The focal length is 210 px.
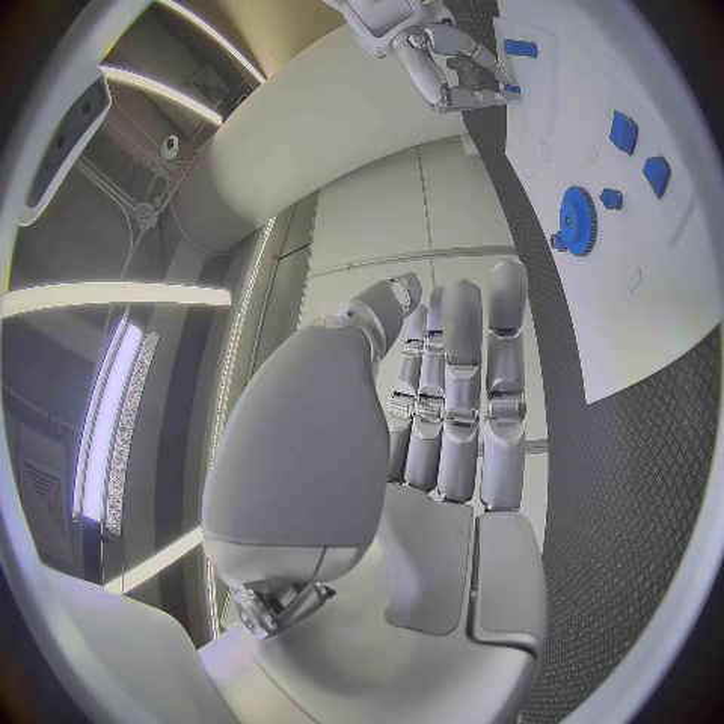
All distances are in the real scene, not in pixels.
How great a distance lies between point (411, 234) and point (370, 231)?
11.31 inches

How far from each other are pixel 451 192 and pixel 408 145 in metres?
0.40

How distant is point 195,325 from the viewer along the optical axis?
4.396 ft

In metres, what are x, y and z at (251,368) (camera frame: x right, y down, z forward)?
(-0.955, 0.041, 1.546)

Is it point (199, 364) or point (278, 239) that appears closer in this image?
point (199, 364)

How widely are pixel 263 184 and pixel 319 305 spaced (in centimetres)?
86.2

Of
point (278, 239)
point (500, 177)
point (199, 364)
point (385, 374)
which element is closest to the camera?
point (500, 177)

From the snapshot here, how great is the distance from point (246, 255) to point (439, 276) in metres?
1.52

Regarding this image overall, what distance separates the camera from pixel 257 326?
5.366ft

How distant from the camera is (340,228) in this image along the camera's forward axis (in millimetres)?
1387

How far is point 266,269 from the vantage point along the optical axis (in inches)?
67.54

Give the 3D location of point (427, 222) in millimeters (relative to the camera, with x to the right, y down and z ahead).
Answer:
(397, -718, 1151)

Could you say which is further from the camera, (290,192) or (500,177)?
(290,192)

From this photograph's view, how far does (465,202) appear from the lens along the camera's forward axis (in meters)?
1.09

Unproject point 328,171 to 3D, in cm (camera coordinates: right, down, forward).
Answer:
(-26.6, -108.8, 119.0)

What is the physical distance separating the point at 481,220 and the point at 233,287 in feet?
6.09

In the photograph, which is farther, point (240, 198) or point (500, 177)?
point (240, 198)

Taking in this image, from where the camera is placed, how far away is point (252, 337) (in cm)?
159.3

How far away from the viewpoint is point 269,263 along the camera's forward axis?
1.75 m

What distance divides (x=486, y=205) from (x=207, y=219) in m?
2.07

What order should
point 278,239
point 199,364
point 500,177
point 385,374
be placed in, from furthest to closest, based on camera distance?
point 278,239 → point 199,364 → point 385,374 → point 500,177

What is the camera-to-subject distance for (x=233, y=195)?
1129 mm

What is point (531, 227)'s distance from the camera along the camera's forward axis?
290 mm
